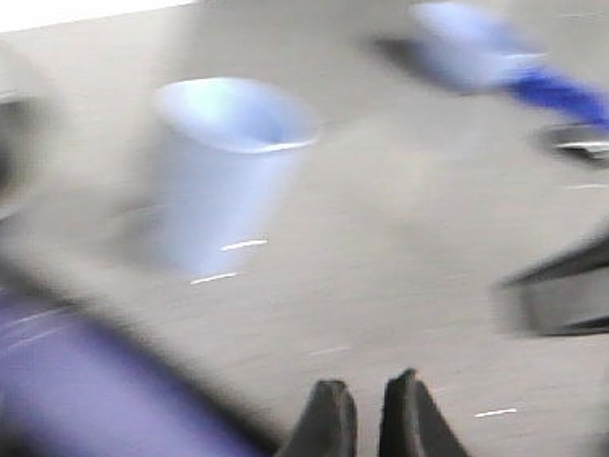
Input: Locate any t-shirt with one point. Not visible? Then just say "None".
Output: None
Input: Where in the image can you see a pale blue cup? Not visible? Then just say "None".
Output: <218, 165>
